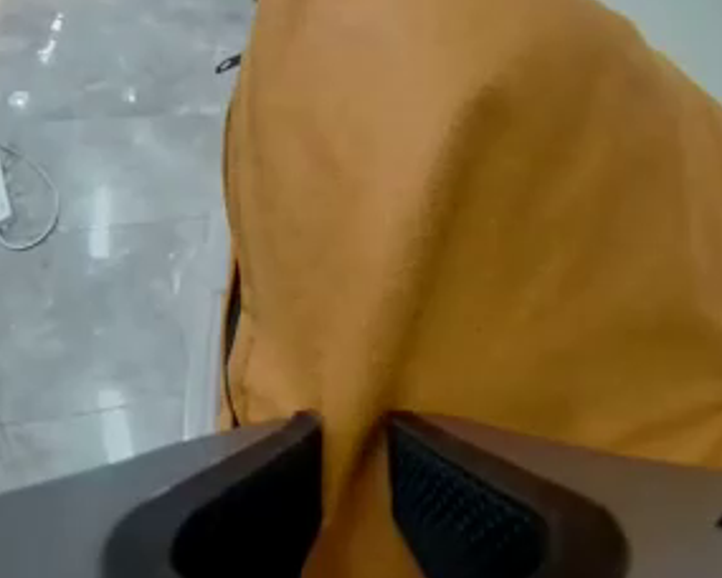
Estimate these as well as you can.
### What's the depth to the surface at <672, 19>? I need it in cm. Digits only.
70.9

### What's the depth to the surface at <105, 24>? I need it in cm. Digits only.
103.1

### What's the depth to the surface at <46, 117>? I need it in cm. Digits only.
77.9

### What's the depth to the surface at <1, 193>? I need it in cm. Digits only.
63.8

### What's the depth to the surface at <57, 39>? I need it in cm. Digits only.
91.5

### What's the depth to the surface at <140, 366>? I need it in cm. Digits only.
63.7

